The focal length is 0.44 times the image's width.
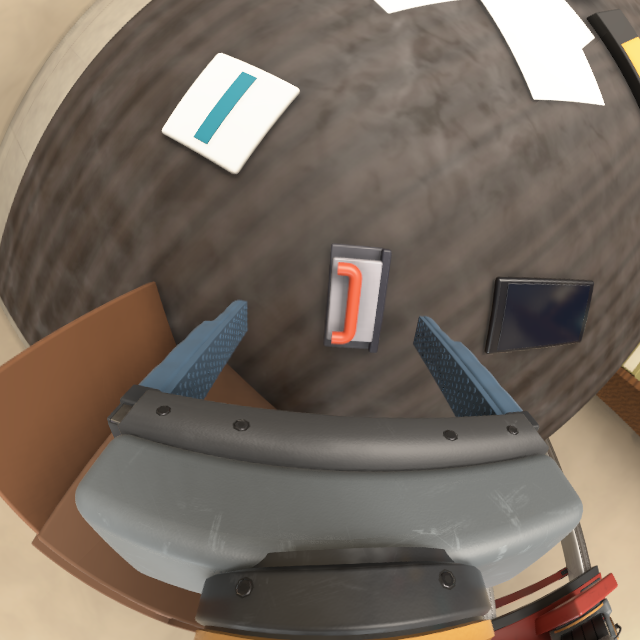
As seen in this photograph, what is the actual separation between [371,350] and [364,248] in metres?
0.087

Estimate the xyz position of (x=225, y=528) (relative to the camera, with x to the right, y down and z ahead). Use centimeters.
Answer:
(-1.8, 3.9, 4.0)

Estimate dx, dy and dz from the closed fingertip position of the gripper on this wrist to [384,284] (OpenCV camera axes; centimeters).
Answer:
(4.2, -3.1, 1.1)

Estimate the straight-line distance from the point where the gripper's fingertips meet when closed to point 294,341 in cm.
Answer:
5.8

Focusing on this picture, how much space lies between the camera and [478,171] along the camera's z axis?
0.193 metres

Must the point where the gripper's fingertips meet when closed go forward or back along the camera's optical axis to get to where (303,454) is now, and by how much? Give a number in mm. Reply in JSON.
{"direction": "back", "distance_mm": 146}

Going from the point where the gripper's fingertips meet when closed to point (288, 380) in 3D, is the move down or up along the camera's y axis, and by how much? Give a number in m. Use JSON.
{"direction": "down", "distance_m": 0.057}

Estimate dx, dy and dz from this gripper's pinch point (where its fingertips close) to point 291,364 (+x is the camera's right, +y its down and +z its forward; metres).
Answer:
(-0.036, 0.040, 0.053)

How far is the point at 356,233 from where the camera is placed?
0.217 m

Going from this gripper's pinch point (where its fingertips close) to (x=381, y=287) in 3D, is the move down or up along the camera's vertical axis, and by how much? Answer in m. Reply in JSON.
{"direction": "up", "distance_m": 0.028}

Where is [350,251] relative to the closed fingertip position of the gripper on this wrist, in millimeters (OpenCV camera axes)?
(15, -57, 9)

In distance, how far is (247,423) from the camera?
2.75 inches

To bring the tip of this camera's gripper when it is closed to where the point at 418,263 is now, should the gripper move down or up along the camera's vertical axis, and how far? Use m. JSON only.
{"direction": "up", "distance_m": 0.050}

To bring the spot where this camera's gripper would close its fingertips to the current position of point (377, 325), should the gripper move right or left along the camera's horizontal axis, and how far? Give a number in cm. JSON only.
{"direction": "right", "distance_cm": 3.9}

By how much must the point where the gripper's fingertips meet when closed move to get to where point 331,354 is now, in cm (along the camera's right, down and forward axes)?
(0.1, 2.9, 4.8)

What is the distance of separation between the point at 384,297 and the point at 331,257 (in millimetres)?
53

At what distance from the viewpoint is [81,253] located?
22.2 centimetres

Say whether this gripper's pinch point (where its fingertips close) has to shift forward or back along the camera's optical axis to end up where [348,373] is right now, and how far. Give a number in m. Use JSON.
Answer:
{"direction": "forward", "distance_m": 0.055}

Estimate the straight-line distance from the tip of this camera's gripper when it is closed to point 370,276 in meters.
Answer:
0.048
